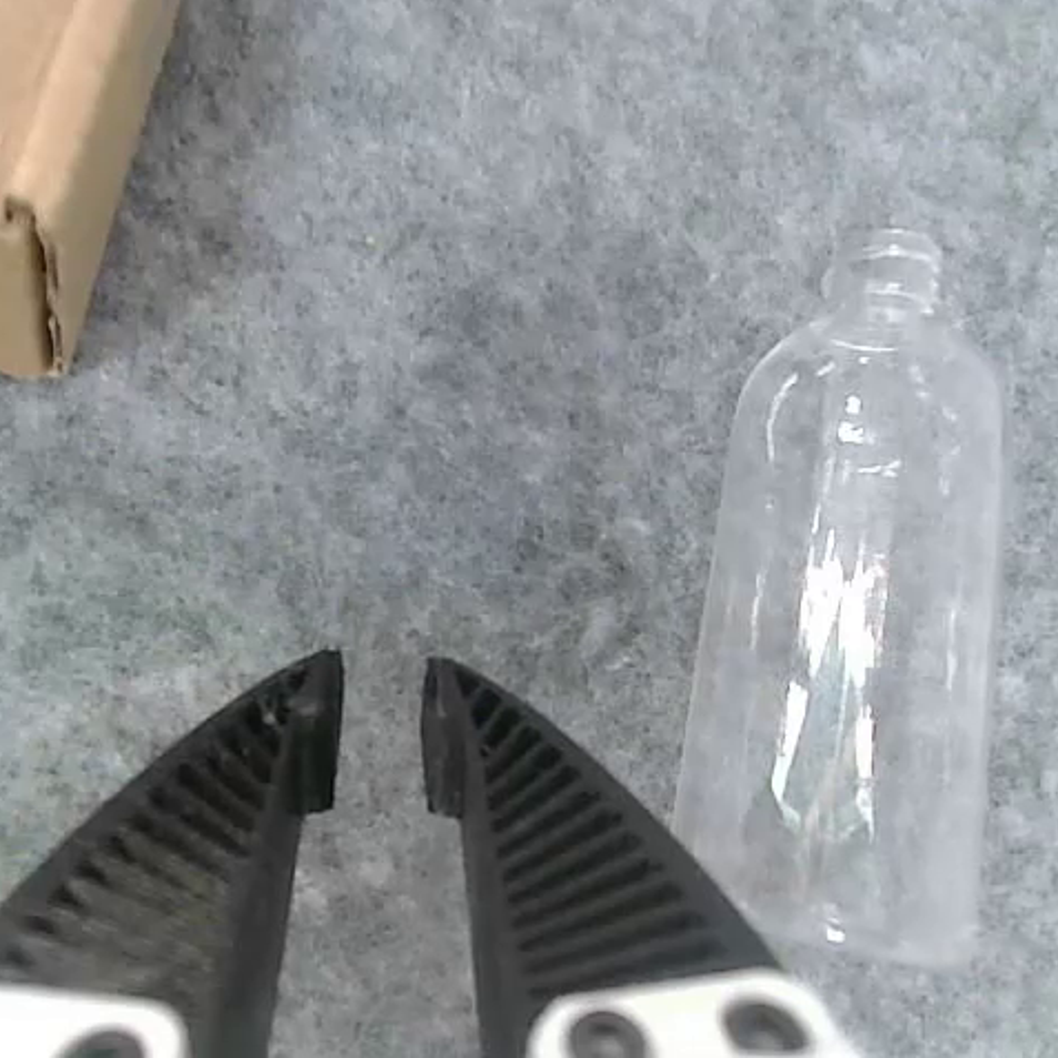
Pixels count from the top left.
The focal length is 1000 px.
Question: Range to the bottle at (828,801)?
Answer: Somewhere near 17.0 centimeters.

